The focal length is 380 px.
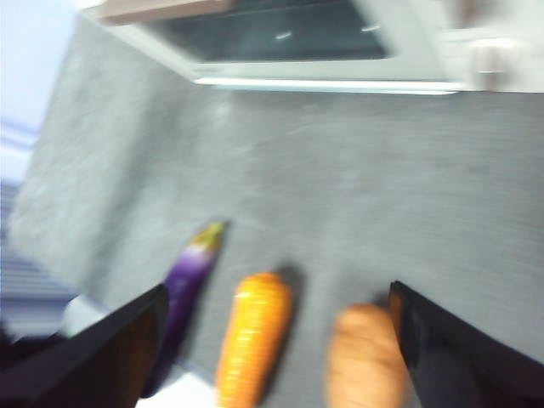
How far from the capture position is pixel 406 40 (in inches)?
9.65

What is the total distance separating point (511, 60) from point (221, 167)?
0.305m

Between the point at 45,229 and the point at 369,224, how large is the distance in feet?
1.891

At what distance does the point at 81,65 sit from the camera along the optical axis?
0.710 meters

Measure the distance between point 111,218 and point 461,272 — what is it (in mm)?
461

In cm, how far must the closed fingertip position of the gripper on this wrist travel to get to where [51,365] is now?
6.6

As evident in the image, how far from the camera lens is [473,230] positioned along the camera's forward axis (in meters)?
0.286

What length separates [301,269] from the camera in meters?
0.360

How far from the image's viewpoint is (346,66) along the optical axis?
308 millimetres

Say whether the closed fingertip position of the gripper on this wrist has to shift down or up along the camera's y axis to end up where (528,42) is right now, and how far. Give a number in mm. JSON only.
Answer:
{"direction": "up", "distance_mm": 116}

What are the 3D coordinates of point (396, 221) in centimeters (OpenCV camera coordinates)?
(9.8, 1.5, 31.9)

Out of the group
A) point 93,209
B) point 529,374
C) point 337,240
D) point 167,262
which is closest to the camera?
point 529,374

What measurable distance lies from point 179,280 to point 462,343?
35.9cm

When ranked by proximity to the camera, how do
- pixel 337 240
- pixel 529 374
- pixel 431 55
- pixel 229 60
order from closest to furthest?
pixel 529 374, pixel 431 55, pixel 337 240, pixel 229 60

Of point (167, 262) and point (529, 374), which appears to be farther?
point (167, 262)

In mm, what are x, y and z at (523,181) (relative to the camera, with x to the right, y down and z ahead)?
(174, -15, 274)

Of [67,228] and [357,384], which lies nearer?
[357,384]

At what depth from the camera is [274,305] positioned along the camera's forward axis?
0.331 m

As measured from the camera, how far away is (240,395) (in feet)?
1.079

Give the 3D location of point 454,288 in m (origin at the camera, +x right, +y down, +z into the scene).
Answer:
(0.129, 0.063, 0.284)

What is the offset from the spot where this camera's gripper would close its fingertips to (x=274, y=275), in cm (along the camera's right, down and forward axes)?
(-0.5, 3.7, 22.8)

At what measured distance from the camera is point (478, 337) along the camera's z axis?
8.5 cm

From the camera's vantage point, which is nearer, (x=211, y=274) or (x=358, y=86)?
(x=358, y=86)

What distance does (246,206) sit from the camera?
0.414 meters

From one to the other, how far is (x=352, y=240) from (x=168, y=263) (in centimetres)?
24.0

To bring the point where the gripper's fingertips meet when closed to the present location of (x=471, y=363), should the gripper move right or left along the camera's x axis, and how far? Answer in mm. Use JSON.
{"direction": "right", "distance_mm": 38}

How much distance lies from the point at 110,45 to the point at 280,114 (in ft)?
1.375
